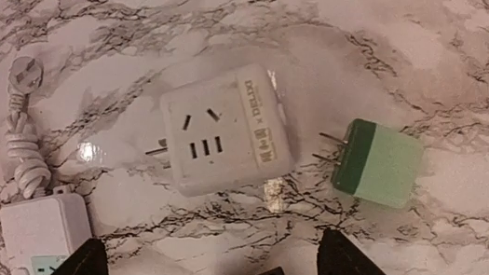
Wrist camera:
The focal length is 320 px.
**Question:** If the left and right halves of the photo were swapped, would the pale green square plug end up in the left half? Answer in JSON.
**Answer:** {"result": "yes"}

**Question:** To fix the centring error on the pale green square plug, should the camera be rotated right or left? Answer in JSON.
**Answer:** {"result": "right"}

